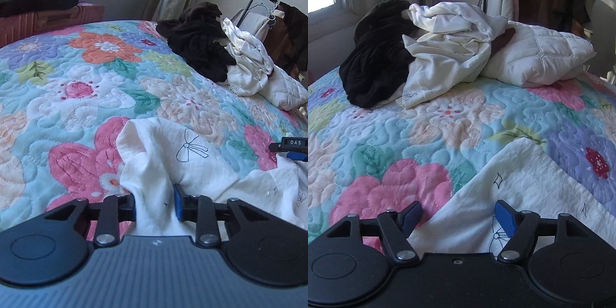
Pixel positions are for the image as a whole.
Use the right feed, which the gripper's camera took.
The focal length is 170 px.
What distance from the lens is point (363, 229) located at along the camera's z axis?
3.02 inches

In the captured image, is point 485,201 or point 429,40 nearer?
point 485,201

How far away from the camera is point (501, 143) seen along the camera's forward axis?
0.203 m

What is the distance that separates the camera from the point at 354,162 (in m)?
0.181

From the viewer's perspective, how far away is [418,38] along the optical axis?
340 mm

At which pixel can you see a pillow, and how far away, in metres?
(543, 59), 0.283 metres

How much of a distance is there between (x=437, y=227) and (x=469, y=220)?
0.080ft

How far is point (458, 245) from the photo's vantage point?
0.114 metres

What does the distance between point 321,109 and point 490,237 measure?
1.280 ft

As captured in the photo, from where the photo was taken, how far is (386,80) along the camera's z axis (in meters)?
0.291

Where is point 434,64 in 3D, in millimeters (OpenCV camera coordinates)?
(-44, -151, 267)

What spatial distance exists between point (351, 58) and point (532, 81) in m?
0.397

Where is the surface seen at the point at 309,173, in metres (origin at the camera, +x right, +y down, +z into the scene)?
(-0.202, 0.021, 0.168)

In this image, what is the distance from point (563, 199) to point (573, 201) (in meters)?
0.014

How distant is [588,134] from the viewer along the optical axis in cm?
22.1

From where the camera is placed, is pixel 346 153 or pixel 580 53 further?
pixel 580 53

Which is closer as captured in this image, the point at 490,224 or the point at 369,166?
the point at 490,224

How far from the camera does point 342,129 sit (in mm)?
227
